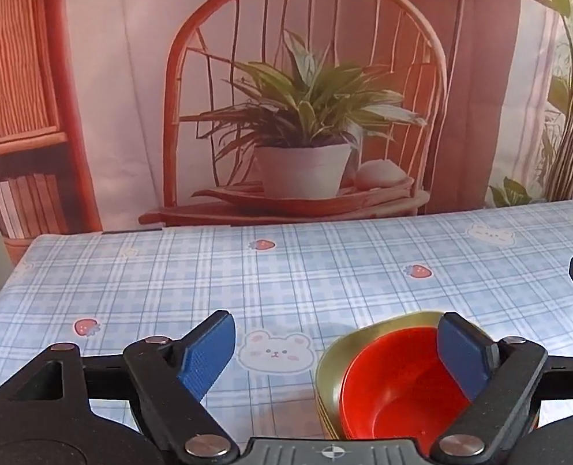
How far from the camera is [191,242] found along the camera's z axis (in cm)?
53.3

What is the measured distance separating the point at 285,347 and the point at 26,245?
518mm

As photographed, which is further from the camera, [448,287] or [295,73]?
[295,73]

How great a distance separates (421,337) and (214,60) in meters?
0.449

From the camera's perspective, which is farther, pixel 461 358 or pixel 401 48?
pixel 401 48

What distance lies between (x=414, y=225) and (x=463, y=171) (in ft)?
0.716

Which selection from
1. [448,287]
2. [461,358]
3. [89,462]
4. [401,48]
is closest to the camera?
[89,462]

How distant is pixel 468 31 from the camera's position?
55.7 centimetres

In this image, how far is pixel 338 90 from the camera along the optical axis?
590mm

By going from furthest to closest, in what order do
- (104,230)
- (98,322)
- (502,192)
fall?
1. (502,192)
2. (104,230)
3. (98,322)

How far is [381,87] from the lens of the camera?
595mm

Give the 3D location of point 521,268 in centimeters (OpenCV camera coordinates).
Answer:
(27.9, 4.6, 46.0)

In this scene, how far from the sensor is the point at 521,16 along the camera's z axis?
21.47 inches

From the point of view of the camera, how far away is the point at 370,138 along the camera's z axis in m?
0.639

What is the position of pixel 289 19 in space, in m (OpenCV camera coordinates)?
(-0.001, -0.284, 0.528)

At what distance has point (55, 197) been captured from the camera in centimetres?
61.2

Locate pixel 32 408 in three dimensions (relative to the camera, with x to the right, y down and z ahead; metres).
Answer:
(-0.049, 0.033, 0.066)

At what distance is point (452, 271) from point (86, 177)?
52.9 cm

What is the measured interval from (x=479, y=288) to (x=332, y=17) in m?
0.398

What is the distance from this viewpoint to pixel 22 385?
0.254ft

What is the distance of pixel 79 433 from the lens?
6.2 centimetres

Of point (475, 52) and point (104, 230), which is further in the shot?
point (104, 230)

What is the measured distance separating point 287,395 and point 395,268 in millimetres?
211
